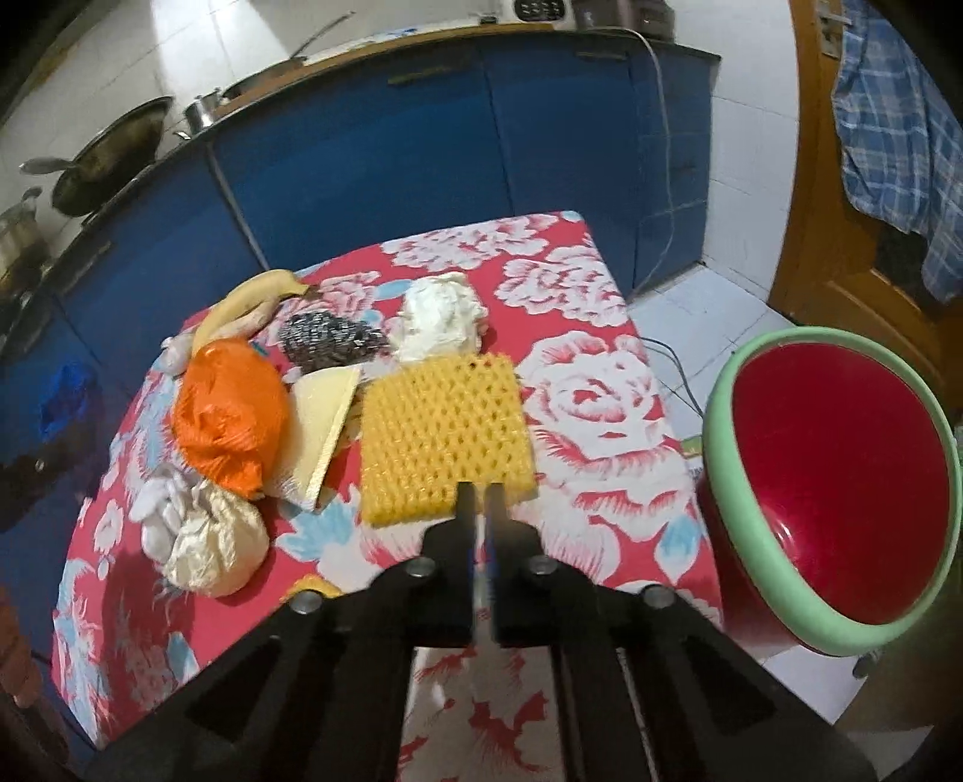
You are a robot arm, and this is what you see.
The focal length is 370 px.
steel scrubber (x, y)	[328, 346]
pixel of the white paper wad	[443, 322]
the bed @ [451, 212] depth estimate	Bed not found.
